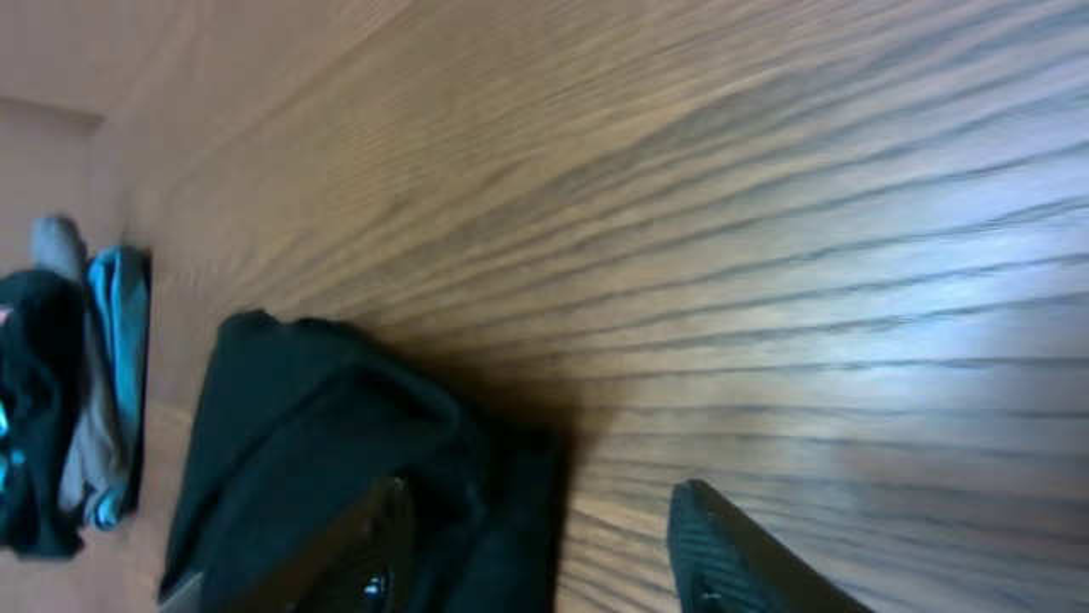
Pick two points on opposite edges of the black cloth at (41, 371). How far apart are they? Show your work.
Actual size ~ 27.3 cm
Edges: (41, 271), (41, 555)
Size in pixels = 555 - 271 = 284 px
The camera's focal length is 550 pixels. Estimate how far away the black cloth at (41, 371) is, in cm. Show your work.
Depth = focal length * actual size / size in pixels = 550 * 27.3 / 284 = 52.9 cm
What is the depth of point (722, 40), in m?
0.156
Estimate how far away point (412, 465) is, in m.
0.158
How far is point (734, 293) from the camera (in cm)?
15.1
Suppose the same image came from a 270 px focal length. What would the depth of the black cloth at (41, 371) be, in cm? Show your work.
Depth = focal length * actual size / size in pixels = 270 * 27.3 / 284 = 26.0 cm
